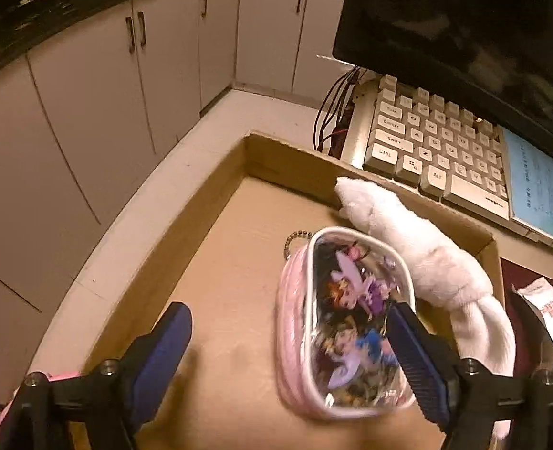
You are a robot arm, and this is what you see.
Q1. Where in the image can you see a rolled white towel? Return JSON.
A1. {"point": [425, 259]}

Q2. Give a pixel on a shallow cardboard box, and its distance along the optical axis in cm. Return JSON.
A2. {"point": [214, 200], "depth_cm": 18.9}

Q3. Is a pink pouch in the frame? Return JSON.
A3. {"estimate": true}

